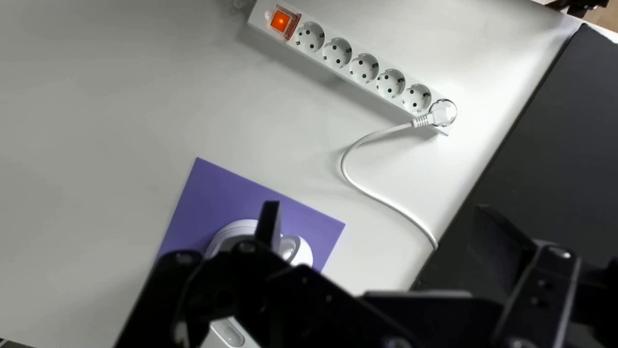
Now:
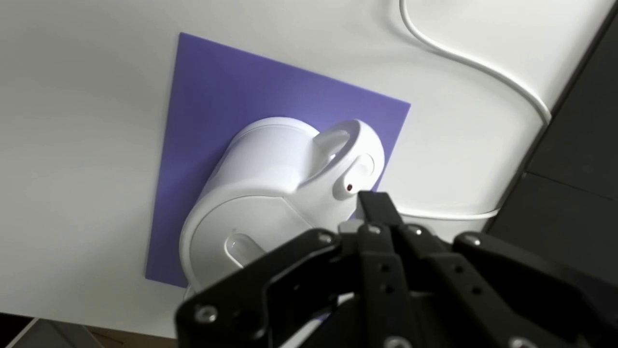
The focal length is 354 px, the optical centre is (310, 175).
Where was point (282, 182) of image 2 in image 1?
hidden
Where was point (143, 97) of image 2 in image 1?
[162, 194]
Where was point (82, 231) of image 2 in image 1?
[91, 282]
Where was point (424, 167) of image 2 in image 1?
[351, 267]
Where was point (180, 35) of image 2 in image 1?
[196, 158]
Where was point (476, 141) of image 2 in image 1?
[388, 255]
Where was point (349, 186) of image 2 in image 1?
hidden
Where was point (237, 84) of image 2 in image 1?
[229, 195]
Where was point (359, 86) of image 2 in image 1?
[312, 208]
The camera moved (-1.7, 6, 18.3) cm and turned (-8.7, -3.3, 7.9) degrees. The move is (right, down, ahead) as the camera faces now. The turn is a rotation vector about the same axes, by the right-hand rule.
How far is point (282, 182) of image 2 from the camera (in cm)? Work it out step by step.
Same point in image 1: hidden, so can't triangulate
Depth ≈ 24.7 cm
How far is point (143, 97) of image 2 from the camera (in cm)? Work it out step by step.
Same point in image 1: (162, 194)
Lens distortion: small
Without the rotation = (162, 194) rotated by (8.7, 3.3, -7.9) degrees = (186, 159)
Shift in y = 159 - 97 = 62 px
Pixels from centre = 159 - 175 = -16 px
Depth = (focal length · move down - pixels from centre · move ahead) / shift = (354 · 6 - (-16) · 18.3) / 62 = (2124 - (-292.8)) / 62 = 2416.8 / 62 = 39.0 cm
